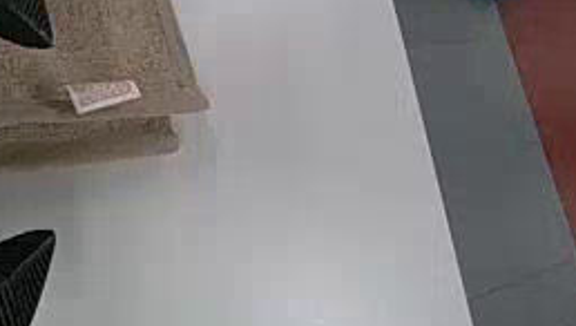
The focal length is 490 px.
Operator: What depth does the camera see the spot at <532, 12> at?
(A) 2.15 metres
(B) 1.03 metres
Robot: A
Operator: Please report how much more distance separates the camera from the spot at <474, 219> than from the small white label at <103, 97>.
(A) 3.76 metres
(B) 2.30 metres
(C) 1.41 metres
Robot: C
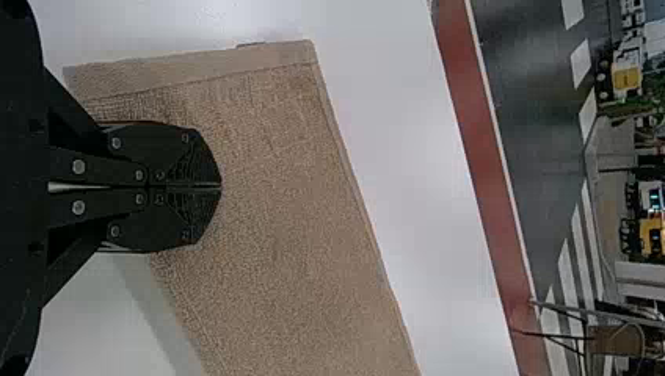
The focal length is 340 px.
Operator: What depth does the camera see the spot at <444, 41> at?
(A) 1.33 metres
(B) 2.26 metres
(C) 3.86 metres
Robot: B
Operator: Please report how much more distance separates the camera from the spot at <656, 220> than from the spot at <443, 30>.
(A) 3.42 metres
(B) 5.06 metres
(C) 2.32 metres
(D) 1.57 metres
Robot: B
